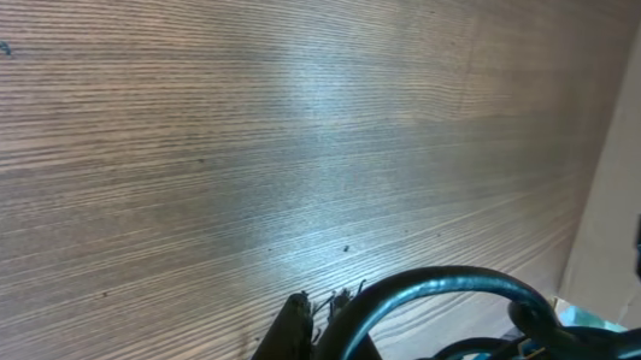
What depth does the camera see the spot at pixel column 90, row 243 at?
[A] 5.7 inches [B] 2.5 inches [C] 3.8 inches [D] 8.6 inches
[D] 8.6 inches
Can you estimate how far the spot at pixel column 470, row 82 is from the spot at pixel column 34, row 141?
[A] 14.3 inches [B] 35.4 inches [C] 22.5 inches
[A] 14.3 inches
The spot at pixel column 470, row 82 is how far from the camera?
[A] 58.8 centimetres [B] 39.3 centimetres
[B] 39.3 centimetres
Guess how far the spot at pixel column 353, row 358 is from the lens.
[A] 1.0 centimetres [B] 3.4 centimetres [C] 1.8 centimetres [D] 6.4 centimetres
[D] 6.4 centimetres
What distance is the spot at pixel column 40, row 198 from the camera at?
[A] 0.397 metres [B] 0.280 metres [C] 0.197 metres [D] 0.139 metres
[C] 0.197 metres
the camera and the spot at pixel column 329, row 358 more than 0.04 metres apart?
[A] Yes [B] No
[A] Yes
